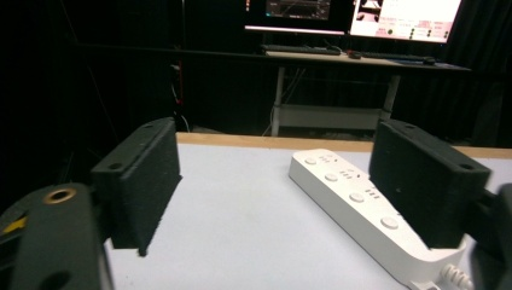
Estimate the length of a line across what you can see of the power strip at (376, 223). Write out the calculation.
Actual span ≈ 19.2 cm
Endpoints: (291, 163), (441, 269)
Span in pixels = sqrt((441 - 291)^2 + (269 - 163)^2) = 184 px
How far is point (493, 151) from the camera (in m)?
0.55
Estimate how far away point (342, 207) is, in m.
0.28
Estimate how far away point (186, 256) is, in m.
0.23
